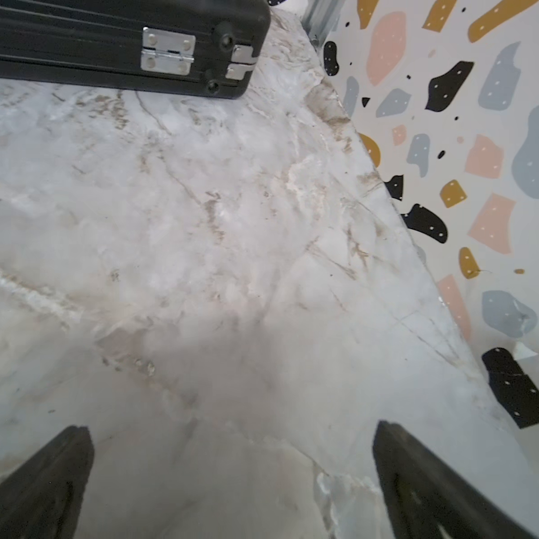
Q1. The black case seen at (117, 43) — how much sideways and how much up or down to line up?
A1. 71 mm left, 118 mm up

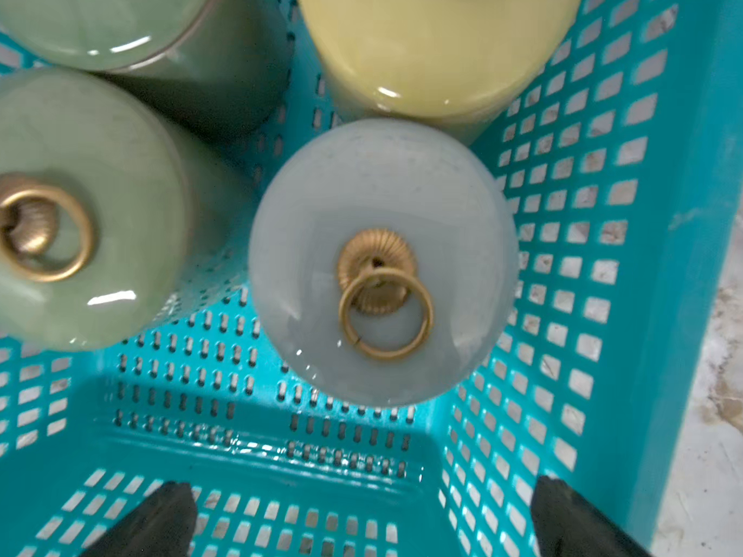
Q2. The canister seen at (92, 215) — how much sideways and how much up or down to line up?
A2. 76 mm left, 60 mm up

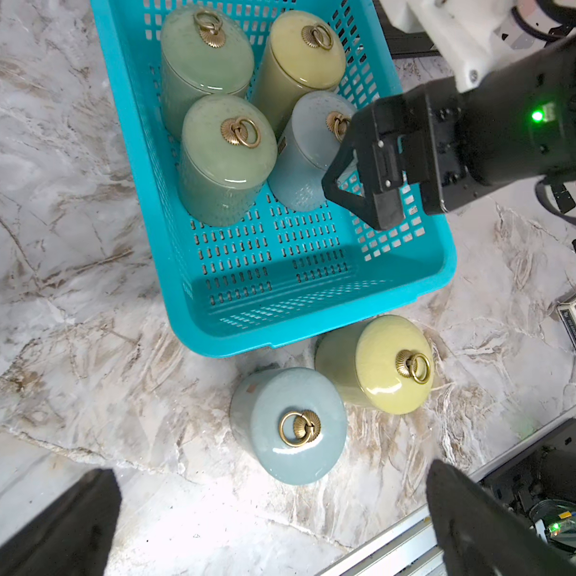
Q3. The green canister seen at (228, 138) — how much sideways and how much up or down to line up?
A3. 35 mm left, 78 mm up

